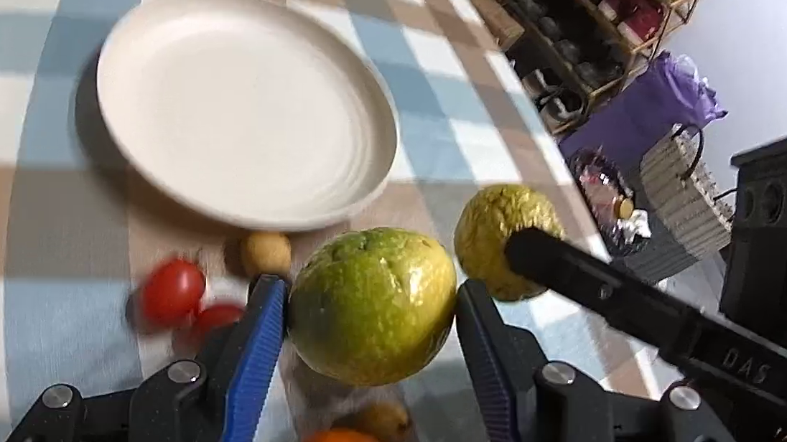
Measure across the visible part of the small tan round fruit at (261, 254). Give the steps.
Real span ~ 2.5 cm
Endpoints: (240, 254), (291, 254)
Apparent span = 291 - 240 = 51 px
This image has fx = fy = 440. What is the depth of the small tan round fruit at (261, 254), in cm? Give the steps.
Depth = focal length * real span / apparent span = 440 * 2.5 / 51 = 21.6 cm
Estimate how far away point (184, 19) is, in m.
0.28
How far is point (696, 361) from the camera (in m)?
0.10
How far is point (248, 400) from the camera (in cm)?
8.3
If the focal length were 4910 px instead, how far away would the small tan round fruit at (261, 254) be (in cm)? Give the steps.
Depth = focal length * real span / apparent span = 4910 * 2.5 / 51 = 240.7 cm
